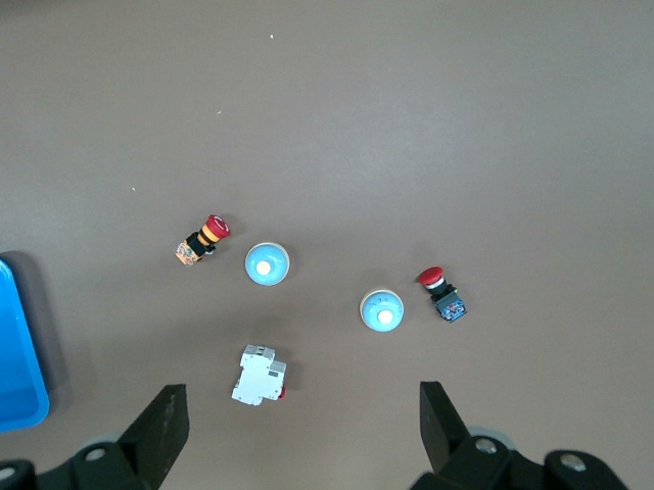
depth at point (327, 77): 551 mm.
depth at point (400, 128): 561 mm.
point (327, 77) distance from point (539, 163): 329 mm.
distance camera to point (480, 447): 103 mm.
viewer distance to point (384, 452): 631 mm.
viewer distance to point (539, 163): 569 mm.
